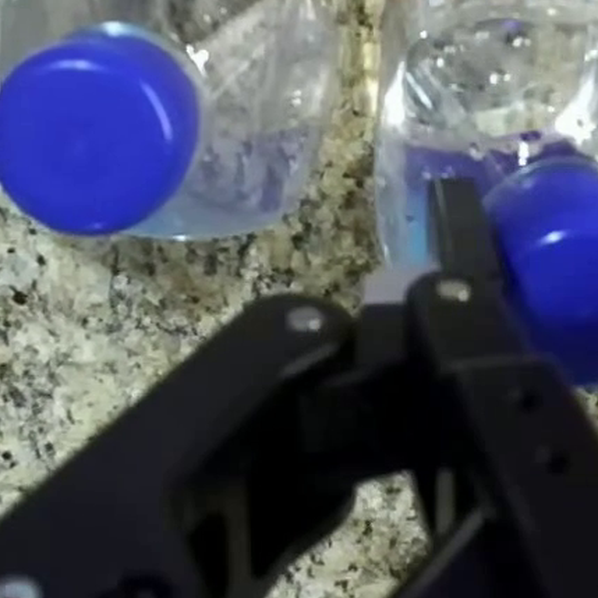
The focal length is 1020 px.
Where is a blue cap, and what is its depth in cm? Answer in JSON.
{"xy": [96, 106], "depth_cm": 14.8}
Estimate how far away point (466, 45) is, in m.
0.188
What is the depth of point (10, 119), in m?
0.148
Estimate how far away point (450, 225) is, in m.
0.155
